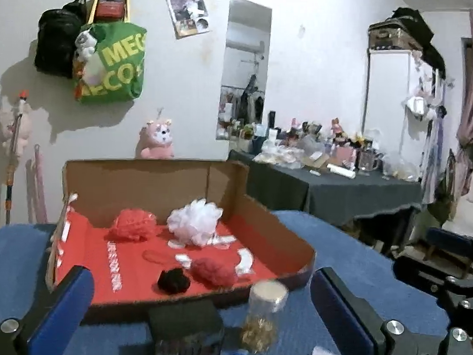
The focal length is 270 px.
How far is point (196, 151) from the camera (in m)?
1.474
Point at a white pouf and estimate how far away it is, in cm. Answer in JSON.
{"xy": [196, 220], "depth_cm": 46.9}
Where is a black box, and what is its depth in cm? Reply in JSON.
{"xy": [185, 335], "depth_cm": 20.7}
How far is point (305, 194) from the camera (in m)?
0.963
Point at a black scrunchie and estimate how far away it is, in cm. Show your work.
Pixel: (173, 280)
Opposite edges: (157, 286), (189, 277)
Size in the image = √((189 − 157)² + (286 − 277)²) = 33 px
True size ≈ 4.5 cm
Distance from the camera = focal length × true size ÷ size in the image = 270 × 4.5 ÷ 33 = 36.8 cm
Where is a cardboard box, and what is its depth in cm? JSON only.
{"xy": [155, 172], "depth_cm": 50.7}
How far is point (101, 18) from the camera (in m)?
0.984
